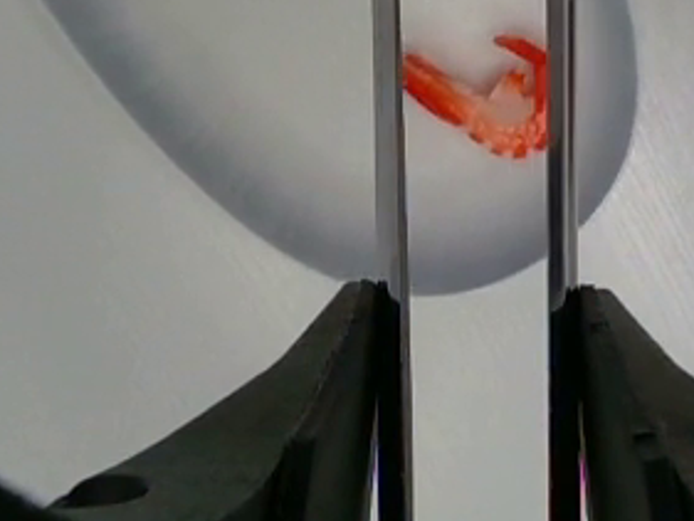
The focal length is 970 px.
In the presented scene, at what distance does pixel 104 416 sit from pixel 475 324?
0.170 m

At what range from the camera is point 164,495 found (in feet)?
0.245

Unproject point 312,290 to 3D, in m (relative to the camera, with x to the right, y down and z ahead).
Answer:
(-0.014, 0.012, 0.427)

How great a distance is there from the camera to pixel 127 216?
0.425m

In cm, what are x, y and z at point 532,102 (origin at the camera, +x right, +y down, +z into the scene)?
(7.4, -6.3, 37.7)

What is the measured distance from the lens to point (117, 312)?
1.441 ft

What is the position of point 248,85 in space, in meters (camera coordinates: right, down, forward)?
(-0.039, -0.071, 0.394)

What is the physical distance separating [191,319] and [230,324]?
17 mm

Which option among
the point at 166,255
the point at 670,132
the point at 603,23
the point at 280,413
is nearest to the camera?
the point at 280,413

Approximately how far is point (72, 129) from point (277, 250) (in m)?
0.098

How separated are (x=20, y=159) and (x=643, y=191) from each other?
10.31 inches

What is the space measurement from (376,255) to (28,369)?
0.551 ft

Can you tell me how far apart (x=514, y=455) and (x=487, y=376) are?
0.135 ft

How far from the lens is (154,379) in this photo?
1.467 feet

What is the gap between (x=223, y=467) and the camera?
0.268 feet

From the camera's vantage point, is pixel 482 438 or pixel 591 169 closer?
pixel 591 169

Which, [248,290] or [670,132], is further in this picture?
[248,290]

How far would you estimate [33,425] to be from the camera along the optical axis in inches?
18.11

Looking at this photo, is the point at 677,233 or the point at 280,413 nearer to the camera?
the point at 280,413

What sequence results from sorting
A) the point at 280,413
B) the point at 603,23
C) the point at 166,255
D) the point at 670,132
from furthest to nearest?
the point at 166,255
the point at 670,132
the point at 603,23
the point at 280,413

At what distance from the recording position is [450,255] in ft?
1.281

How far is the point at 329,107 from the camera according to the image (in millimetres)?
394

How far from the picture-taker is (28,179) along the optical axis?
16.74 inches
